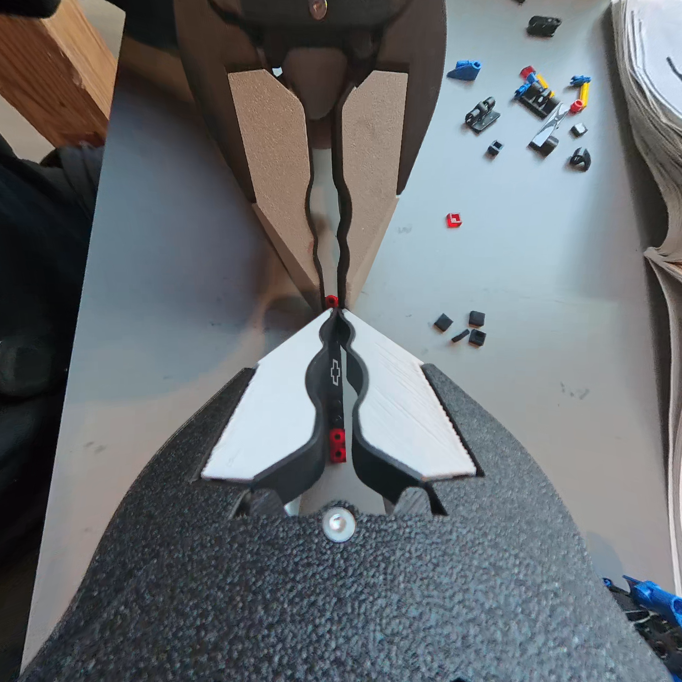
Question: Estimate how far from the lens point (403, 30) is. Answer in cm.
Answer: About 10 cm from the camera.

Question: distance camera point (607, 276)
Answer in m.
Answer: 0.19 m or so.

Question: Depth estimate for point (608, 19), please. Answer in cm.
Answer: Maybe 24 cm.

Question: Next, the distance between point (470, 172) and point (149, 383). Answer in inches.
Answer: Approximately 9 in.

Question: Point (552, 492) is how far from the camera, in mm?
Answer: 61 mm from the camera.

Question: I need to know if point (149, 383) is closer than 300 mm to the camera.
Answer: Yes

